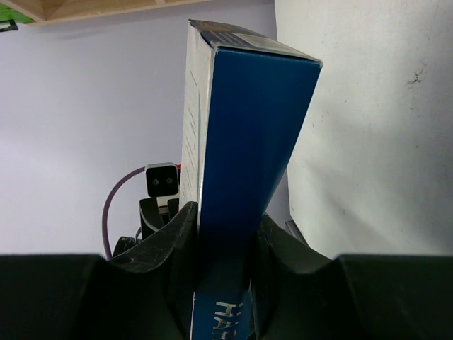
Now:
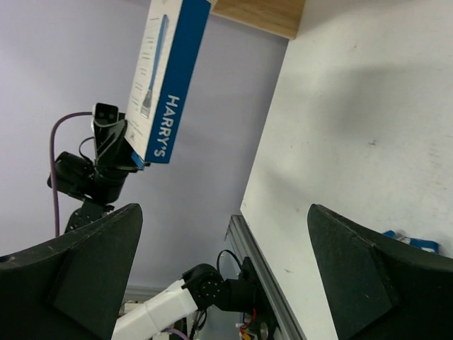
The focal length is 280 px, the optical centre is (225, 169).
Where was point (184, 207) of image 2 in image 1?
hidden
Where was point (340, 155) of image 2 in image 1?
[371, 119]
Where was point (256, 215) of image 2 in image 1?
[305, 221]
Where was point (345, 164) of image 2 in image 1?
[383, 131]
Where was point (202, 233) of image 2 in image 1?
hidden
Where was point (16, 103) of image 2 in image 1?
[30, 179]
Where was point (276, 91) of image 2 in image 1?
hidden
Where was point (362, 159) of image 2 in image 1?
[406, 116]
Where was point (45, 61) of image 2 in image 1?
[37, 129]
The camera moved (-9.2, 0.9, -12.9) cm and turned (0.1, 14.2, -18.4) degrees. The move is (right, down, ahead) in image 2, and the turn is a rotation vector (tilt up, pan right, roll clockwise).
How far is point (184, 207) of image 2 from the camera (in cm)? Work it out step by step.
Match in image 1: hidden, so can't triangulate
Depth by eye ≈ 80.4 cm
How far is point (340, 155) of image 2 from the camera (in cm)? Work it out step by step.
Match in image 1: (371, 119)
Lens distortion: small
Corrected for the turn = (371, 119) rotated by (-0.1, -14.2, 18.4) degrees = (300, 158)
Disparity in x = 300 - 340 = -40 px
Pixels from centre = 300 - 225 = 75 px
Depth = (focal length × move right - pixels from centre × move ahead) / disparity = (280 × (-9.2) - 75 × (-12.9)) / (-40) = (-2576 - (-967.5)) / (-40) = -1608.5 / (-40) = 40.2 cm
